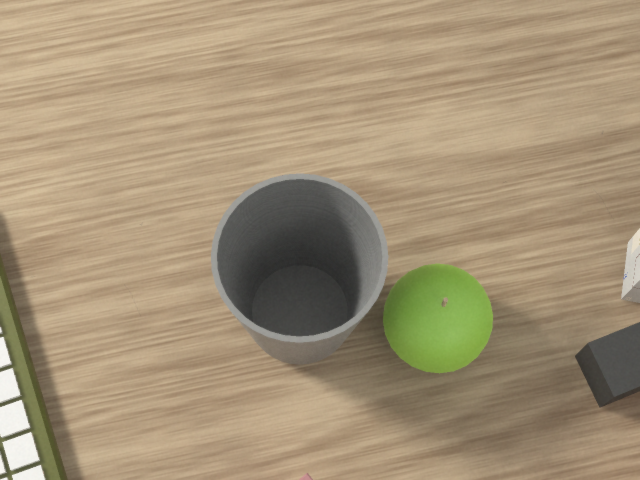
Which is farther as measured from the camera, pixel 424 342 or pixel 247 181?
pixel 247 181

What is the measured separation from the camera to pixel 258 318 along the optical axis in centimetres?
67.7

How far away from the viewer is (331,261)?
66.8 cm

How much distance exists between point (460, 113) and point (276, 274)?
0.15 m

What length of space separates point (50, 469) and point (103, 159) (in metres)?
0.19

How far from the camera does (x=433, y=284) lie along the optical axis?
632mm

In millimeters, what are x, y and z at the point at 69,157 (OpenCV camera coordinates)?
(-152, -50, 711)

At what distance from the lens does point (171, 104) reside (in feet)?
2.37

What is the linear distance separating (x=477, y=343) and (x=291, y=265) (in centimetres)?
12.2

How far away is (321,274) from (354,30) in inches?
6.47

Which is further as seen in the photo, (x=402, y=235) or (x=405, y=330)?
(x=402, y=235)

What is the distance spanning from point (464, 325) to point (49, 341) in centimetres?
23.8

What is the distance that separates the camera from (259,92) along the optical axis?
727 mm

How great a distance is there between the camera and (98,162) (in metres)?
0.71

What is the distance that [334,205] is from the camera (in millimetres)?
609

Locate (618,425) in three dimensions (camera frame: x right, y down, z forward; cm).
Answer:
(16.9, 10.5, 66.4)

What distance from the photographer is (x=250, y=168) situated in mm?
711

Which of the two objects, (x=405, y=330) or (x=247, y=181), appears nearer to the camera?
(x=405, y=330)

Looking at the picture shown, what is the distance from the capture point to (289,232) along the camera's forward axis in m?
0.65

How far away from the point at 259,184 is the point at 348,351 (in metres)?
0.13

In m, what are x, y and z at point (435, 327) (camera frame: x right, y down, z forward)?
(0.062, 0.047, 0.625)
